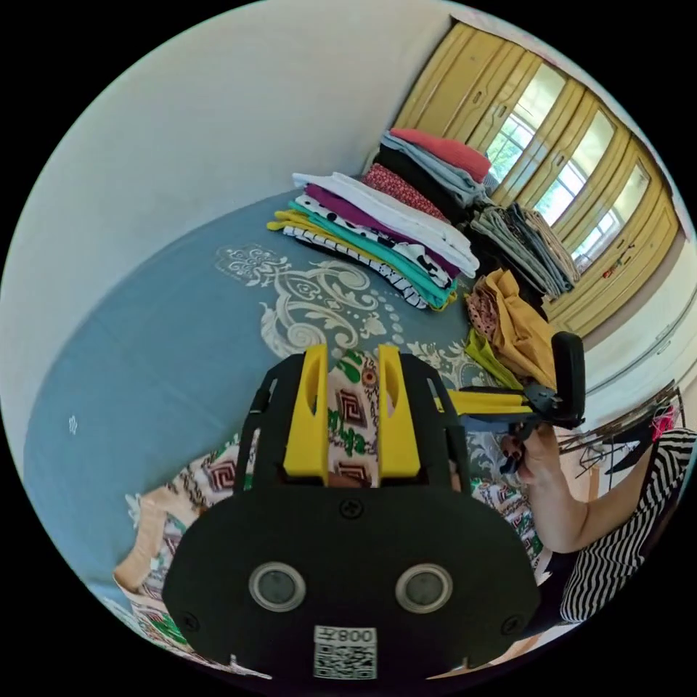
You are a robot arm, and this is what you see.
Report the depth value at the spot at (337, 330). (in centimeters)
Along the camera's viewing axis, the spot at (337, 330) is 26.7 cm out.
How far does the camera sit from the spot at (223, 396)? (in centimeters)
The z-distance from the camera to the spot at (223, 396) is 18.2 cm.
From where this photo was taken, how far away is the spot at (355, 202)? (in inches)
The distance between the lens and the spot at (355, 202) is 10.2 in.
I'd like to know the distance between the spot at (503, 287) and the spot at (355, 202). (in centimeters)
distance from the spot at (503, 287) to the spot at (355, 202) is roughly 39.5 cm
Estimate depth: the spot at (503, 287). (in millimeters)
Seen from the camera, the spot at (503, 287) lies at a depth of 399 mm.
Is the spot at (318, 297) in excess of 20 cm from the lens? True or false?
true
